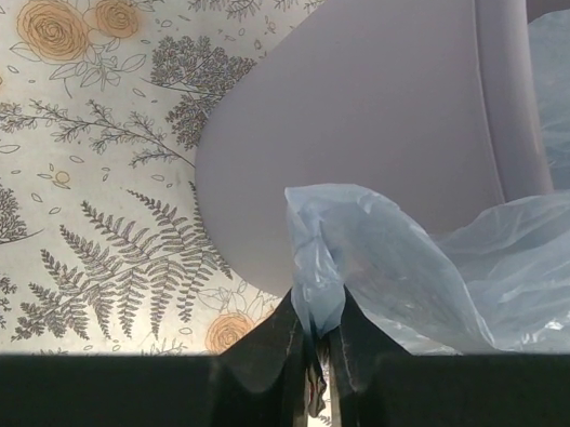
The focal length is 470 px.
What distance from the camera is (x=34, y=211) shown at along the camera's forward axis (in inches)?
11.49

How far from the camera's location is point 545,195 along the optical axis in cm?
11.0

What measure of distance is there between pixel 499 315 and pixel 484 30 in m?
0.08

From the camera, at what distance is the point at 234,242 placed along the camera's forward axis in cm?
31.6

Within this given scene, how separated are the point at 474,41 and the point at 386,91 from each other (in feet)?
0.14

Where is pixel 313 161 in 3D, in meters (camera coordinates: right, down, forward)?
(0.013, -0.022, 0.201)

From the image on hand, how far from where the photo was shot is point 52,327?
0.956 ft

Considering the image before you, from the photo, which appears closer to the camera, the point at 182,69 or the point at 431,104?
the point at 431,104

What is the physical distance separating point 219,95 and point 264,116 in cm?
12.8

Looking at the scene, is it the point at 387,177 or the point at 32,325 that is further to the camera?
the point at 32,325

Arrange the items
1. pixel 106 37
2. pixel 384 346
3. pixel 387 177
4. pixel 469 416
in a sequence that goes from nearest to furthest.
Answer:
pixel 469 416 → pixel 384 346 → pixel 387 177 → pixel 106 37

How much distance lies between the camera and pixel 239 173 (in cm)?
27.4

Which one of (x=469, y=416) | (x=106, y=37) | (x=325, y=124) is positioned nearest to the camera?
(x=469, y=416)

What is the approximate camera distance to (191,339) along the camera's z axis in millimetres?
334

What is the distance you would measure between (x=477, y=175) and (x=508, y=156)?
0.46 inches

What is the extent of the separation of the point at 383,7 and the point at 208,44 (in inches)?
9.07

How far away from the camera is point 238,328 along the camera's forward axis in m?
0.35

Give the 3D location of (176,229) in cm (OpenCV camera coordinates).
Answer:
(-7.5, 1.2, 33.5)

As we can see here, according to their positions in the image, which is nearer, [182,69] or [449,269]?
[449,269]

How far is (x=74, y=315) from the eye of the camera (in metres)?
0.30

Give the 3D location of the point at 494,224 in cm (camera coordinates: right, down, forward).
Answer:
(5.6, 0.3, 12.0)

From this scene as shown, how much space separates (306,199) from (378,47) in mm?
65

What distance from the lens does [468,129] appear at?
0.11 meters
